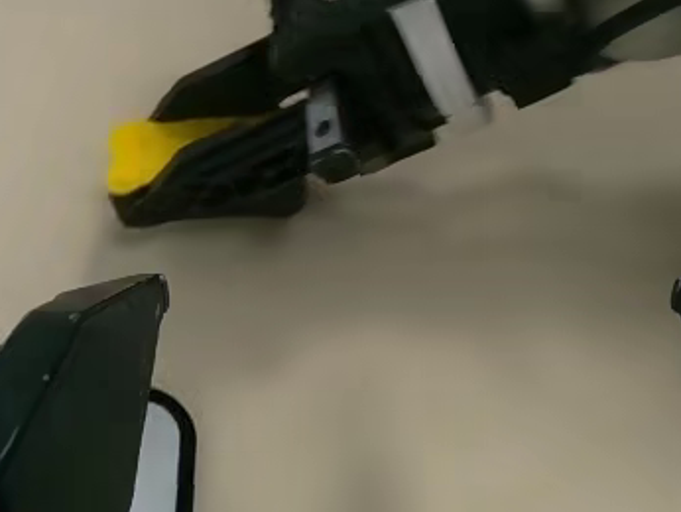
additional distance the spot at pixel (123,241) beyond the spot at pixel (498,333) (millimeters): 53
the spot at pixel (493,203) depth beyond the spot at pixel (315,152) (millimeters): 61
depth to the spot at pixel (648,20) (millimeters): 202
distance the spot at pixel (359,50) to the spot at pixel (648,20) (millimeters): 78
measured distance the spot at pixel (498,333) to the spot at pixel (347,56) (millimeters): 95
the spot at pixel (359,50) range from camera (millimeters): 212
